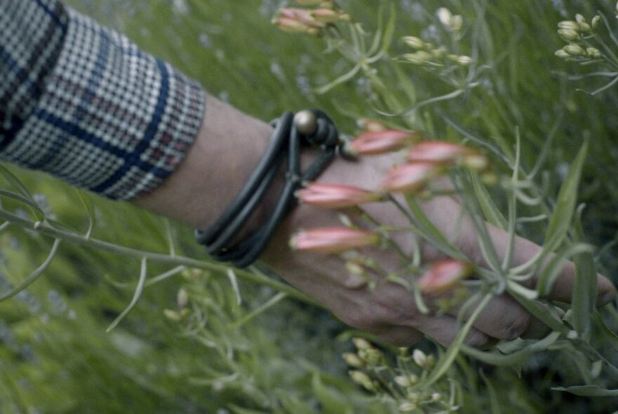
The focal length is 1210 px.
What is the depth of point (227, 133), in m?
0.617
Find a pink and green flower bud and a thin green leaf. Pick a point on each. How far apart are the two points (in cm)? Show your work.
Pink and green flower bud: at (333, 240), depth ≈ 48.6 cm
Thin green leaf: at (583, 287), depth ≈ 51.3 cm
Difference in the image plane ≈ 10.9 cm
Depth difference = 51.3 - 48.6 = 2.7 cm
Total distance = √(difference in the image plane² + depth difference²) = √(10.9² + 2.7²) = 11.2 cm
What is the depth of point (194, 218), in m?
0.620
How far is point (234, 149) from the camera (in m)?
0.612
